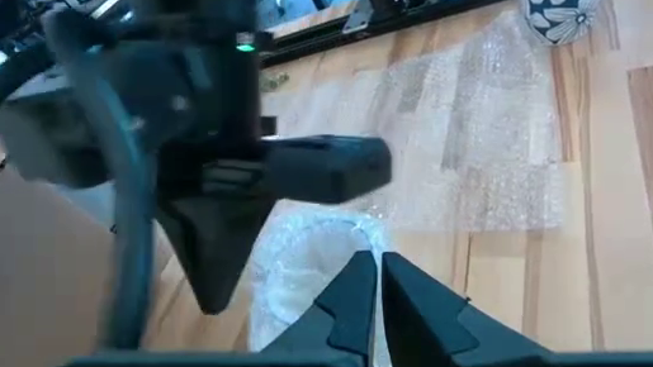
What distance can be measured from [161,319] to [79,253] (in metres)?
0.12

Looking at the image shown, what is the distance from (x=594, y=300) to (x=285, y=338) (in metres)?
0.30

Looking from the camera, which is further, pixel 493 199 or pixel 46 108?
pixel 493 199

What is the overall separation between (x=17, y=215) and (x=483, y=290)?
0.42m

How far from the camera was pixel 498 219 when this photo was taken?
363 mm

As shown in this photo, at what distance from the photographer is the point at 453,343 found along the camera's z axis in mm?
59

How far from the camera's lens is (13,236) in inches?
14.63

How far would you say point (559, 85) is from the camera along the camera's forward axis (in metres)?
0.44

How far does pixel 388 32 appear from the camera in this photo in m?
0.70

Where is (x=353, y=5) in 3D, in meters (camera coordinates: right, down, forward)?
(0.053, -0.346, 0.811)

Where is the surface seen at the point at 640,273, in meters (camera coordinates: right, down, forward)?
(0.224, 0.064, 0.278)

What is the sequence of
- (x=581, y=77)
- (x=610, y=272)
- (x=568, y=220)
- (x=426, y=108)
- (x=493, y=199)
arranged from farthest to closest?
(x=426, y=108)
(x=581, y=77)
(x=493, y=199)
(x=568, y=220)
(x=610, y=272)

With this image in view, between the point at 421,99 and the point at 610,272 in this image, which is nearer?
the point at 610,272

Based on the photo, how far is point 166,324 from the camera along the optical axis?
47.4cm

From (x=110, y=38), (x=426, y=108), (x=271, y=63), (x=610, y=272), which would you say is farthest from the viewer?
(x=271, y=63)

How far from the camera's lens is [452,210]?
39.5 centimetres

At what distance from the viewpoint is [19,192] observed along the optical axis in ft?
1.27

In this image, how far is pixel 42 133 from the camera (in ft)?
0.46

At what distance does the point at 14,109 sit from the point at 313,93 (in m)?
0.56

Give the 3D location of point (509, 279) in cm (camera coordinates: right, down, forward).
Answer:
(14.8, 7.7, 32.1)

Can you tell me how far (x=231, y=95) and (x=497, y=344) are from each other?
0.512 ft

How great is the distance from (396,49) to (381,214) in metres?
0.33

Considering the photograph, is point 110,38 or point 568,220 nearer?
point 110,38
